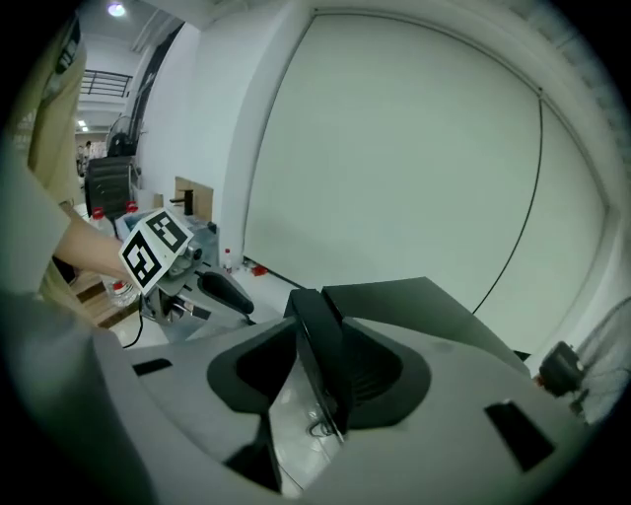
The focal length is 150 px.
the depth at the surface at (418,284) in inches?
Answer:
12.6
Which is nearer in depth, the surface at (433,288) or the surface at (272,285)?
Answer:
surface at (433,288)
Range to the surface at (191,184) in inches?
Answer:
32.5
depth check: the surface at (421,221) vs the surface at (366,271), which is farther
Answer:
surface at (366,271)
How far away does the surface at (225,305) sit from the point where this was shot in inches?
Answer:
6.9
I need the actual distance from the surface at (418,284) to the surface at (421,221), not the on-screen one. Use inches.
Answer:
20.4
